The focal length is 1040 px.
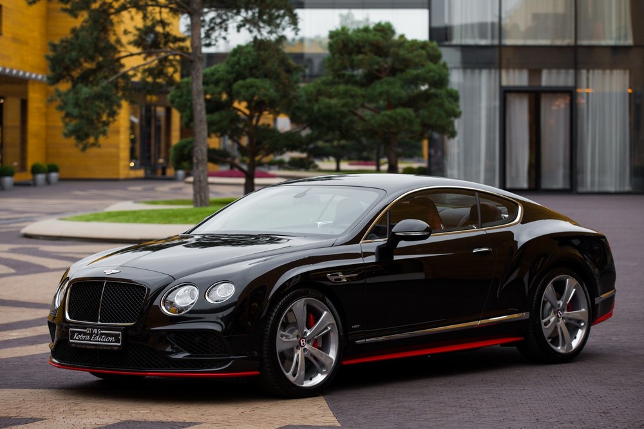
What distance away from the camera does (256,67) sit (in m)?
33.3

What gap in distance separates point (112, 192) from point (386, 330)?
130ft

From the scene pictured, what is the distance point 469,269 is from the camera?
290 inches

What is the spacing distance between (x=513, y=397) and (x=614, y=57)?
35.6m

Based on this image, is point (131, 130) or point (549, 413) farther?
point (131, 130)

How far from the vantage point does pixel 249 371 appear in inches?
241

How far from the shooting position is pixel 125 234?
1994 centimetres

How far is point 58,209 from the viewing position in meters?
31.3

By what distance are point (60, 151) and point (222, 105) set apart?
28.9m

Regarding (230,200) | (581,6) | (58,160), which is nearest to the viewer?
(230,200)

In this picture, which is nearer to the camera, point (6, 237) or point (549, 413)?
point (549, 413)

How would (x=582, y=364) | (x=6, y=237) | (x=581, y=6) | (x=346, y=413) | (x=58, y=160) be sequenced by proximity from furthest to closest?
(x=58, y=160) → (x=581, y=6) → (x=6, y=237) → (x=582, y=364) → (x=346, y=413)

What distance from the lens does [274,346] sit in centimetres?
619

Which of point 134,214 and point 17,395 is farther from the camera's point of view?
point 134,214

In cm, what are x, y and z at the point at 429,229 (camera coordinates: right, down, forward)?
(72, 10, 701)

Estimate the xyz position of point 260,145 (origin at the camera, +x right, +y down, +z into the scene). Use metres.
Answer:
(-2.01, -2.27, 34.19)

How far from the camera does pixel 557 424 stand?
573 cm

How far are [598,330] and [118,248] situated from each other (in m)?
4.62

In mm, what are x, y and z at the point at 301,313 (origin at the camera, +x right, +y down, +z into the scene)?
(-124, 602, 6355)

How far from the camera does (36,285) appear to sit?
42.4 feet

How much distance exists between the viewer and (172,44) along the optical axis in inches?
1219

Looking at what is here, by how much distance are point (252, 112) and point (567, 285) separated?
26083mm

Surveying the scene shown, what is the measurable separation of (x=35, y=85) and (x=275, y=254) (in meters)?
53.3
